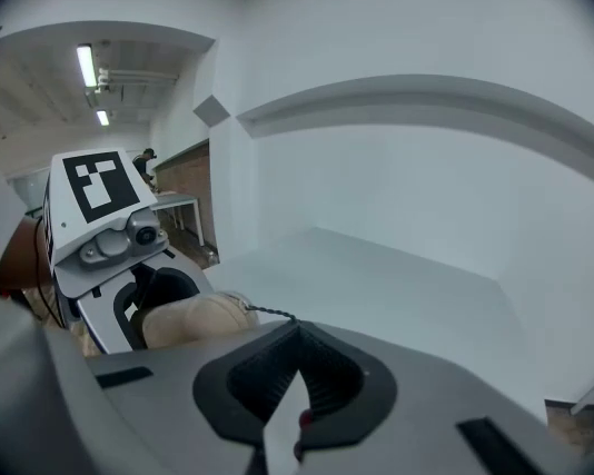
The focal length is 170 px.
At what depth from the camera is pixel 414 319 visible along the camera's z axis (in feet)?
1.172

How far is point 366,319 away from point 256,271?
0.375 meters

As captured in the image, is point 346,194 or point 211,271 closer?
point 211,271

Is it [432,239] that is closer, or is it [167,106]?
[432,239]

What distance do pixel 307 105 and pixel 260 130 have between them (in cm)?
44.4

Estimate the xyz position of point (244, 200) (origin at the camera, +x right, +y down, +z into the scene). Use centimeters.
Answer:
(-43.4, -30.2, 134.1)

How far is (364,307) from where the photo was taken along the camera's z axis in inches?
16.29

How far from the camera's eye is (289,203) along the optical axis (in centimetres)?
114.0

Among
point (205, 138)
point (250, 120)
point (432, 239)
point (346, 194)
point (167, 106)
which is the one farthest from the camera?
point (167, 106)

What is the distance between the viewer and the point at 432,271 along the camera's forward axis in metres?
0.567

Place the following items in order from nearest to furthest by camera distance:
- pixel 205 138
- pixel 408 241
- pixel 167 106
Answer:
1. pixel 408 241
2. pixel 205 138
3. pixel 167 106

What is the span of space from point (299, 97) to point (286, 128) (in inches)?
9.92

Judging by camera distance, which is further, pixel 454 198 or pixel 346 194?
pixel 346 194

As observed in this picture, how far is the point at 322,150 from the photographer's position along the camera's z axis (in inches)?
34.59

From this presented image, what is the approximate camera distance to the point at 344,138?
0.778 metres

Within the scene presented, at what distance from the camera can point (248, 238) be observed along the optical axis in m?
1.479

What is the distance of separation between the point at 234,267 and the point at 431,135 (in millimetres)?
949

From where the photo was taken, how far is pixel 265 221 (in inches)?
53.55

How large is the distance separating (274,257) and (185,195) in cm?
261.5

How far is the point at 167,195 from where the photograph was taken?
8.534 ft

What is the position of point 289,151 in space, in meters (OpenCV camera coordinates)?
(-0.047, -0.551, 1.019)

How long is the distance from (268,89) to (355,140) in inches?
23.63

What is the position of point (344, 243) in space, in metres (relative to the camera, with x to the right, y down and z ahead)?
(0.238, 0.028, 0.831)
